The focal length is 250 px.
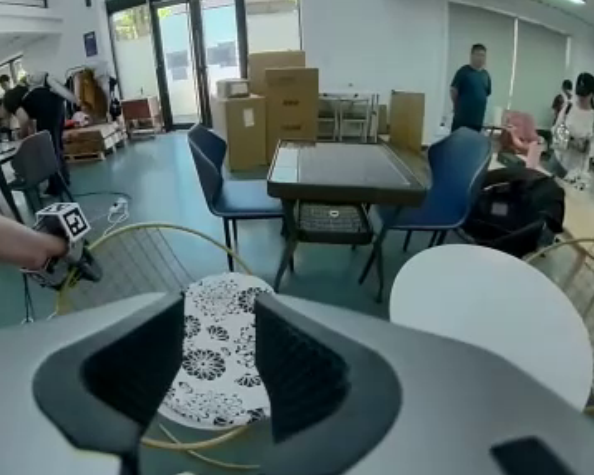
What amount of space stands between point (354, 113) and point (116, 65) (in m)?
4.42

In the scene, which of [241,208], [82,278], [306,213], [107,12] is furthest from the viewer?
[107,12]

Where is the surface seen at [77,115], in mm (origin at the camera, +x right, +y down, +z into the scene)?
(-3554, -1898, 2756)

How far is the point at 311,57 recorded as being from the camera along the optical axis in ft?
11.14

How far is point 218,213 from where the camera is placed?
1.21 meters

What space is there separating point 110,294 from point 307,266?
1196mm

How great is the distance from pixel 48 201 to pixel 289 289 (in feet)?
8.54

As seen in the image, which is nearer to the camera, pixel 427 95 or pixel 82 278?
pixel 82 278

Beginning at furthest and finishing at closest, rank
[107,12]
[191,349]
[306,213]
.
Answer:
[107,12] > [306,213] > [191,349]

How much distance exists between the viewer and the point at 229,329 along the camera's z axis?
2.177ft

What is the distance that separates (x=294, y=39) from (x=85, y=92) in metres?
3.89

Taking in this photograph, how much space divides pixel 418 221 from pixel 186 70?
439.4 cm

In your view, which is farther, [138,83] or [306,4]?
[138,83]

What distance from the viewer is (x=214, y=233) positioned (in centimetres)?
178.9

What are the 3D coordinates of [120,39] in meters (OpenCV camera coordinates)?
(-3.072, -3.575, 2.883)

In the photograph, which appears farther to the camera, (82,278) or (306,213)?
(306,213)

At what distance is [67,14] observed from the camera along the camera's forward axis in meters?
2.15

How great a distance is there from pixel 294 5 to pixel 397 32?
1727 mm

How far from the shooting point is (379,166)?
1175 millimetres

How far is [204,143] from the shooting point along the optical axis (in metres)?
1.15

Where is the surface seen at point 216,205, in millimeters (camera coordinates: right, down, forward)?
(-409, -159, 1245)

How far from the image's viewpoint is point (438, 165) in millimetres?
1347

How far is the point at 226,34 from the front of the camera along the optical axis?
3.23 metres
